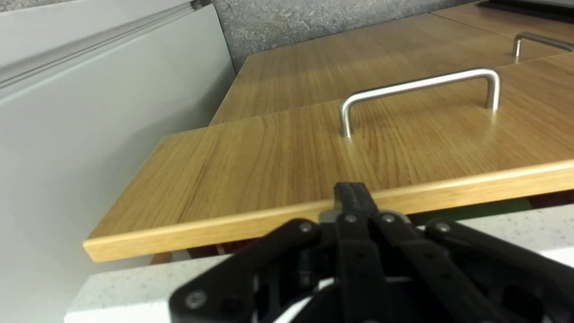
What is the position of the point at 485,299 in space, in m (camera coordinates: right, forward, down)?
(0.046, 0.078, 0.032)

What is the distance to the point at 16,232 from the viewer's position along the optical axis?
0.794ft

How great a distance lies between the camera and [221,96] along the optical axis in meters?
0.784

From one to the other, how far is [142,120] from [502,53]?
492mm

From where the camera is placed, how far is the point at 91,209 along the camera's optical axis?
0.312m

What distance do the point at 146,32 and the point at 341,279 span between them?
0.528m

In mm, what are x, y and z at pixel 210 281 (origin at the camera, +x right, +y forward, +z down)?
(-22, 93, 34)

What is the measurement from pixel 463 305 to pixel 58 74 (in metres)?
0.356

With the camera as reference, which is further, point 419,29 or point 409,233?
point 419,29

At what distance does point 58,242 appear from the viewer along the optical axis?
0.273 m

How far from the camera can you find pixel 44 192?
10.56 inches

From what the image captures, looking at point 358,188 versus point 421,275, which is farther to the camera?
point 358,188

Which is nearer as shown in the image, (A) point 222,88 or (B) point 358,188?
(B) point 358,188

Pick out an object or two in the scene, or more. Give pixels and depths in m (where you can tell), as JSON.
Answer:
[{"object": "metal handle", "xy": [419, 84], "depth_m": 0.222}, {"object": "grey panel", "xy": [103, 147], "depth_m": 0.342}, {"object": "wooden drawer", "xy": [251, 168]}]

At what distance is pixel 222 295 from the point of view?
0.088 metres

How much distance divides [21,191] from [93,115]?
110mm

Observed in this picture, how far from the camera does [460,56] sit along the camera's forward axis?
0.483 metres

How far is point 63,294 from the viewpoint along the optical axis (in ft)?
0.889
